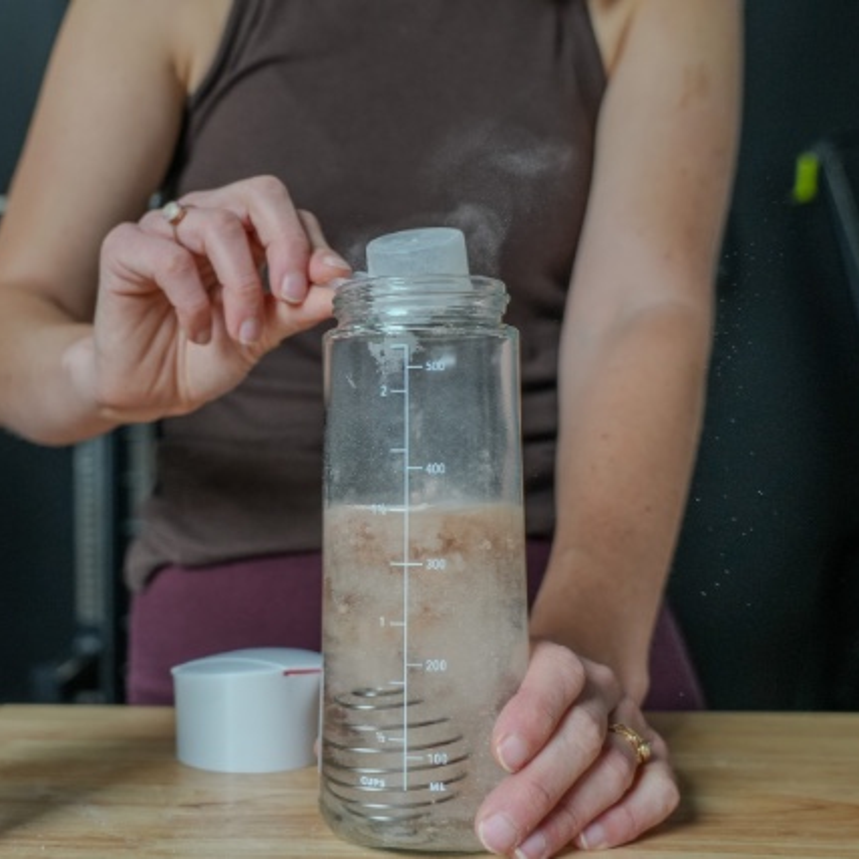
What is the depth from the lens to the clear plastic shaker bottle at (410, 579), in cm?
44.2
